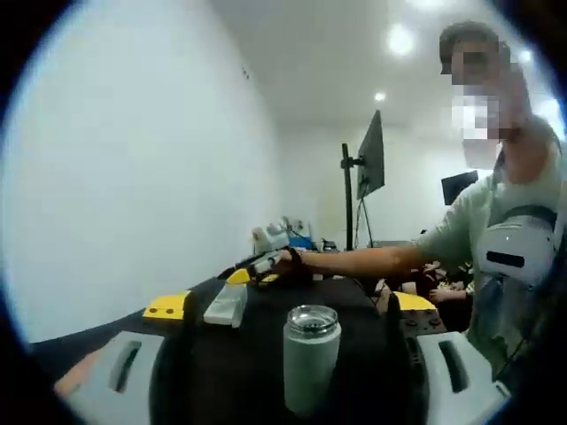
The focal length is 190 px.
The spot at (333, 144) — depth, in m? No need to be exact. Digits only. Answer: 2.5
Which has the larger distance to the camera, the spot at (328, 120) or the spot at (243, 118)? Answer: spot at (328, 120)
What distance separates the spot at (258, 147) from the camera, in m? No need to be exact. Digits only. Answer: 1.7
